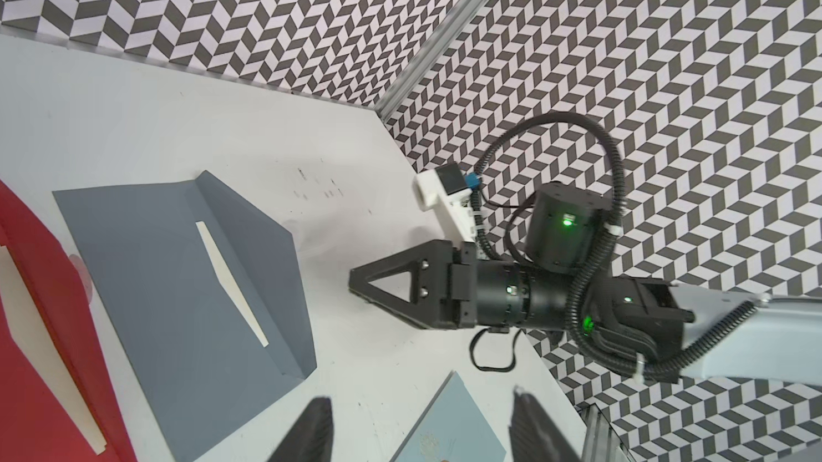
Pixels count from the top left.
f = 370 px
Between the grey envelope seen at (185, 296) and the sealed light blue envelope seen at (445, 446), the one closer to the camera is the grey envelope.
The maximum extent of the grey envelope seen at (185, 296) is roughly 22.5 centimeters.
